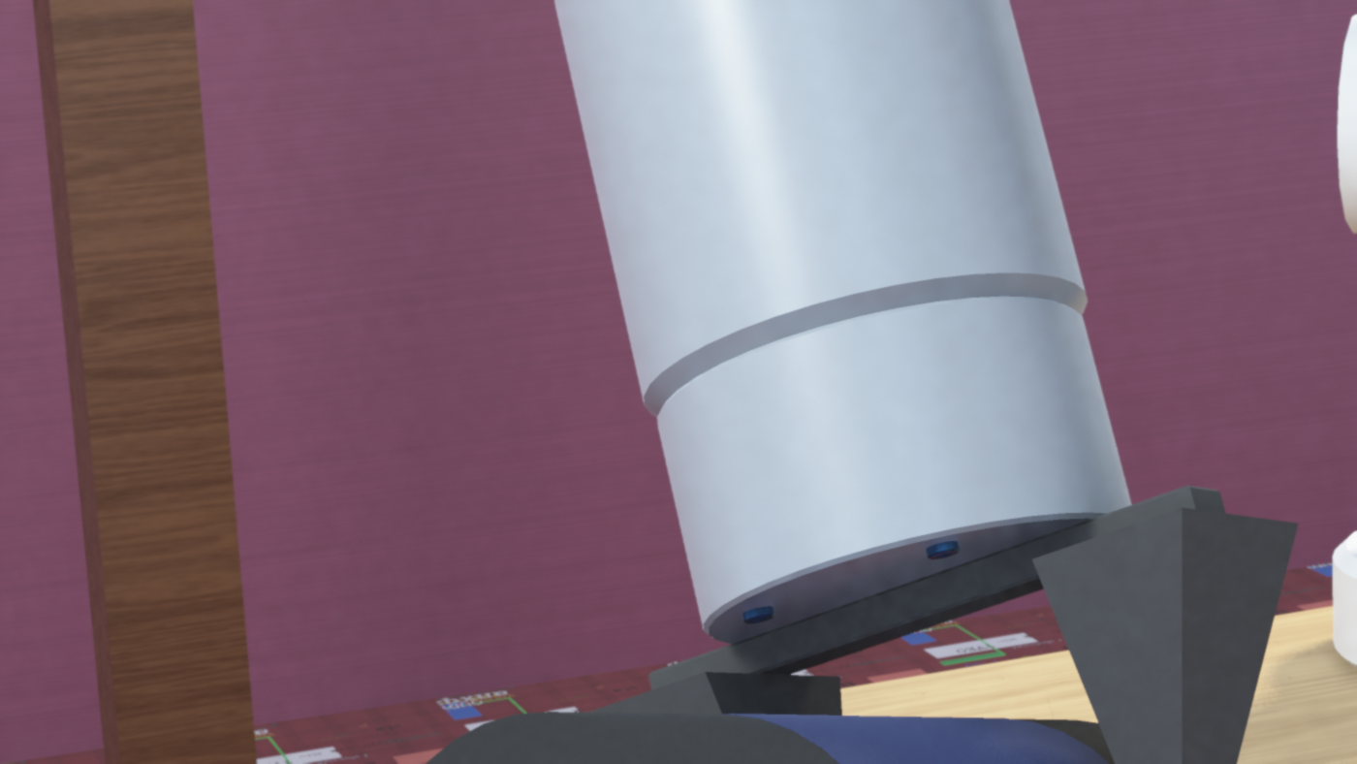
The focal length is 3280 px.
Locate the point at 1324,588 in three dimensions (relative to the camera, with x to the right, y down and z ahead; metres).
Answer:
(0.738, 0.235, 3.745)

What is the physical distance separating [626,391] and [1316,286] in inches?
32.83

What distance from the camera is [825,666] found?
11.669ft

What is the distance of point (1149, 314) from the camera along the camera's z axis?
3.703 metres

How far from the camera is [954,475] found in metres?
0.482

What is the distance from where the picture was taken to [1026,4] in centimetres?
358.2

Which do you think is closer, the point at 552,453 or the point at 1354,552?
the point at 1354,552

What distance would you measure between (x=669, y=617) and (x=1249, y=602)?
3.110m

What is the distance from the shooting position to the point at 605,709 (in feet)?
1.710

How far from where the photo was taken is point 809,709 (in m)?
0.532

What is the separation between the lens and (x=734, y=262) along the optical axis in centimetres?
49.5

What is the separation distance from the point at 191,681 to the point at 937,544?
2080mm

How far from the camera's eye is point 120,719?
249.8 cm

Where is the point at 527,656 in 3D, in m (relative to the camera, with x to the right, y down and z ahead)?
(-0.163, 0.297, 3.544)

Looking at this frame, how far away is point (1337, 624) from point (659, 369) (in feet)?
1.770

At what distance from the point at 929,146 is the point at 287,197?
290.4 centimetres

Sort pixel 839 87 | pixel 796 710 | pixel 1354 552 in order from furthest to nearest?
pixel 1354 552 → pixel 796 710 → pixel 839 87

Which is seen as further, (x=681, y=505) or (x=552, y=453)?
(x=552, y=453)

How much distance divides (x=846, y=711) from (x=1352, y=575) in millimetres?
157

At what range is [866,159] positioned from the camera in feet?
1.617

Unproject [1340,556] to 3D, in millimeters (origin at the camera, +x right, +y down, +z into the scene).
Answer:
(202, 53, 1001)

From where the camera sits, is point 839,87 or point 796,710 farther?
point 796,710

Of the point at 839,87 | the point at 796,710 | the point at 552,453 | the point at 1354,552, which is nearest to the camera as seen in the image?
the point at 839,87
